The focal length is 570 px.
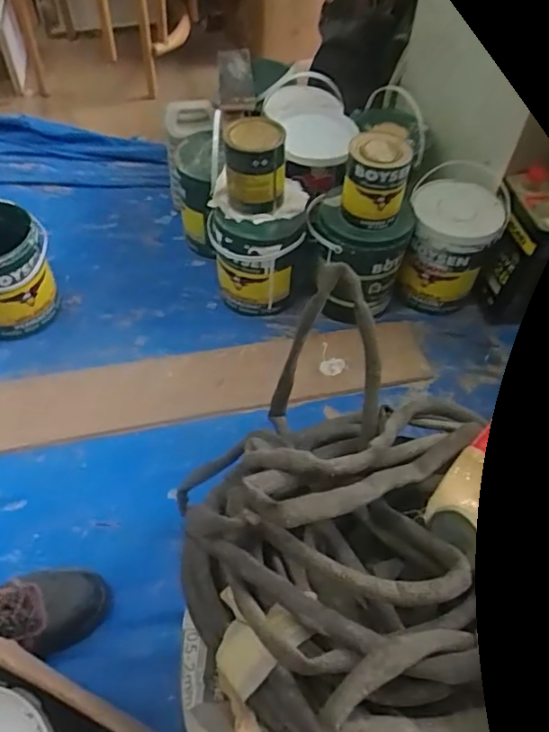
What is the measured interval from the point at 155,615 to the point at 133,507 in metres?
0.172

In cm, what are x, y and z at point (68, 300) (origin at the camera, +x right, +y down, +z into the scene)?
(-41.6, -13.2, 116.0)

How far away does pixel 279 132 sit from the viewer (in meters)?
1.012

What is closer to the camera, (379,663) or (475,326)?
(379,663)

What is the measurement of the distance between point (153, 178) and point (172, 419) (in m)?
0.708

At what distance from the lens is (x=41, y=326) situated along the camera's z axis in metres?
1.117

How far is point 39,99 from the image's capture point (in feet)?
5.221

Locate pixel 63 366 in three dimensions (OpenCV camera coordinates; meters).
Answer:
(-0.398, 0.001, 1.081)

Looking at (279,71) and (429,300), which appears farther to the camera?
(279,71)

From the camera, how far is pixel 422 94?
1.252 metres

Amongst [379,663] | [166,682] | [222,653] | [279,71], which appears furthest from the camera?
[279,71]

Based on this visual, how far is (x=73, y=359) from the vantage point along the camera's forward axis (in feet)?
3.598

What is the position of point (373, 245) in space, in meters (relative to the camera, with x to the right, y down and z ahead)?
(0.179, -0.218, 1.039)

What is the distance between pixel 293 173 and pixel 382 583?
922 millimetres

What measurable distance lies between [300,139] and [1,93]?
0.944 metres

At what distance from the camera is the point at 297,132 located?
122.1cm

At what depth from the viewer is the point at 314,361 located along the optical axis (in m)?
1.122

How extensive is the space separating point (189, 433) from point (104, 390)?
0.173m

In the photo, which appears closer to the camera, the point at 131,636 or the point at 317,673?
the point at 317,673

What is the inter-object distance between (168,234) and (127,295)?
0.655ft

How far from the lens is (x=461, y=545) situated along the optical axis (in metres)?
0.524

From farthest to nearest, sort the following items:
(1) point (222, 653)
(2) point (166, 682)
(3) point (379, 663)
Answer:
(2) point (166, 682), (1) point (222, 653), (3) point (379, 663)

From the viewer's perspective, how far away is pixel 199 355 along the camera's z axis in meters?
1.083
